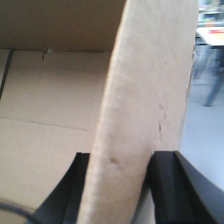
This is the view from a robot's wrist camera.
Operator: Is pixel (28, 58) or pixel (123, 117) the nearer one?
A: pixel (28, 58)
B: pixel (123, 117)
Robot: B
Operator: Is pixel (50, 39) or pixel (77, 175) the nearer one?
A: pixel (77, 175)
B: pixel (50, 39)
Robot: A
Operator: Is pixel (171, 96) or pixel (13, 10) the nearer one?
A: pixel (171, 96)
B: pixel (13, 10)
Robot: A
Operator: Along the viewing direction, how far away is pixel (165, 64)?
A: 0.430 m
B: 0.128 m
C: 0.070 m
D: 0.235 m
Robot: B
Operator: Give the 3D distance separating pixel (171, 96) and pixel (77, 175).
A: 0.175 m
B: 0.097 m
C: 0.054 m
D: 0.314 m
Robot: B
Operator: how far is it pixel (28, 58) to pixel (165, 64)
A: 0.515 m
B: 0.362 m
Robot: B
